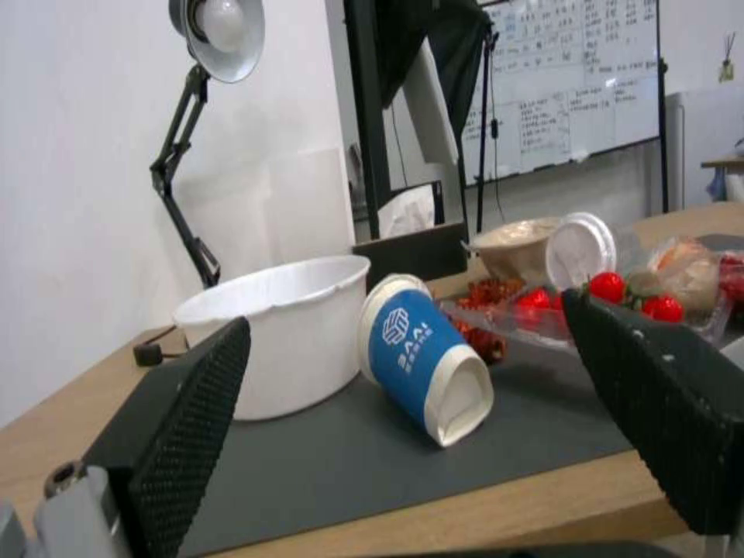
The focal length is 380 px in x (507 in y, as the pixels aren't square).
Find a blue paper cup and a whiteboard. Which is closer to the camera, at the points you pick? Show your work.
Blue paper cup: pixel (411, 349), depth ≈ 30.2 cm
Whiteboard: pixel (574, 63), depth ≈ 253.8 cm
Depths: 30.2 < 253.8
Answer: blue paper cup
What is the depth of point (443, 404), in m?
0.282
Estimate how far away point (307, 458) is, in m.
0.309
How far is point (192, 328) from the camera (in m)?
0.357
